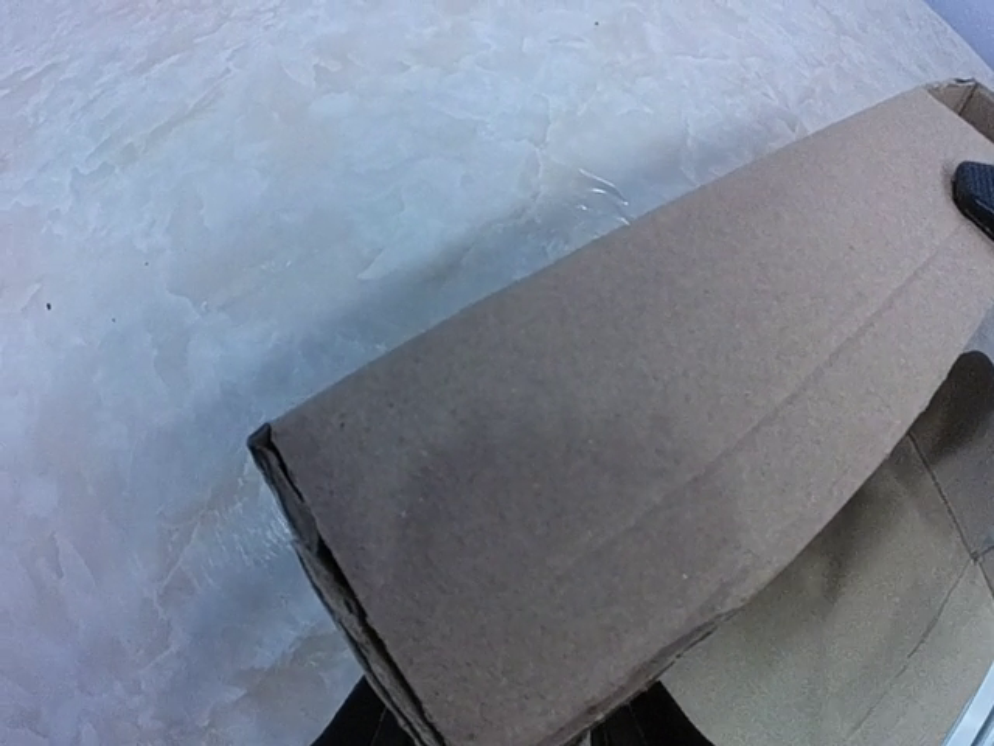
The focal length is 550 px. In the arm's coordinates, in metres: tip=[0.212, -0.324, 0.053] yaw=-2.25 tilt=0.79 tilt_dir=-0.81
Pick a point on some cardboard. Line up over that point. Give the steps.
Cardboard: pixel (539, 498)
Going straight down, the gripper lands at: (505, 645)
Error right in the image ≈ -0.002 m
Error up in the image ≈ 0.024 m
Image right, in the arm's axes = (cos(yaw), sin(yaw)) = (cos(-2.25), sin(-2.25)) = (-0.628, -0.778)
Image up, in the arm's axes = (-sin(yaw), cos(yaw)) = (0.778, -0.628)
Move = error right · image right + error up · image up = -0.002 · (-0.628, -0.778) + 0.024 · (0.778, -0.628) = (0.020, -0.014) m
New position = tip + move = (0.212, -0.324) + (0.020, -0.014) = (0.232, -0.338) m
Length of the move = √(0.020² + (-0.014)²) = 0.024 m
Lined up to begin with (within 0.02 m)? 0.024 ≥ 0.02, so no
